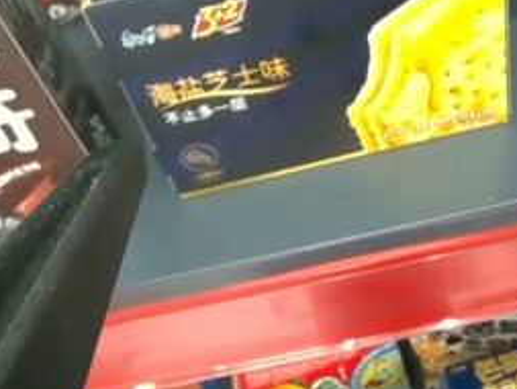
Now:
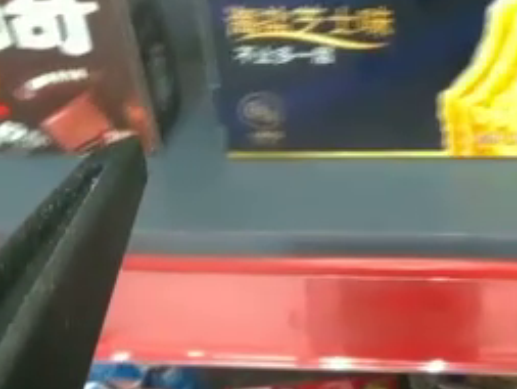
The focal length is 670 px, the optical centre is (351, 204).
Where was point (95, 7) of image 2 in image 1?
[30, 113]
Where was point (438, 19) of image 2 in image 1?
[327, 54]
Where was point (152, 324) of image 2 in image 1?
[156, 359]
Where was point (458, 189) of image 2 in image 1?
[380, 185]
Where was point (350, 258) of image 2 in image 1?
[303, 269]
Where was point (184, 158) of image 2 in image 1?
[145, 209]
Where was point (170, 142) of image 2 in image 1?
hidden
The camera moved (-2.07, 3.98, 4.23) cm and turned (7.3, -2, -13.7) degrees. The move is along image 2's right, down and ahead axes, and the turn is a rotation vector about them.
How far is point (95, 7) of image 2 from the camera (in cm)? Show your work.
Match in image 1: (30, 113)
Lens distortion: small
Corrected for the turn = (30, 113) rotated by (-7.3, 2, 13.7) degrees = (82, 131)
Disparity in y = 131 − 7 = 124 px
Pixels from centre = 131 − 204 = -73 px
Depth = (focal length × move down − pixels from centre × move ahead) ÷ disparity = (670 × 3.98 − (-73) × 4.23) ÷ 124 = (2666.6 − (-308.79)) ÷ 124 = 2975.39 ÷ 124 = 24.0 cm
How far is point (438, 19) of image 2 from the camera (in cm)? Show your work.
Match in image 1: (327, 54)
Lens distortion: small
Corrected for the turn = (327, 54) rotated by (-7.3, 2, 13.7) degrees = (376, 142)
Disparity in y = 142 − 19 = 123 px
Pixels from centre = 142 − 204 = -62 px
Depth = (focal length × move down − pixels from centre × move ahead) ÷ disparity = (670 × 3.98 − (-62) × 4.23) ÷ 123 = (2666.6 − (-262.26)) ÷ 123 = 2928.86 ÷ 123 = 23.8 cm
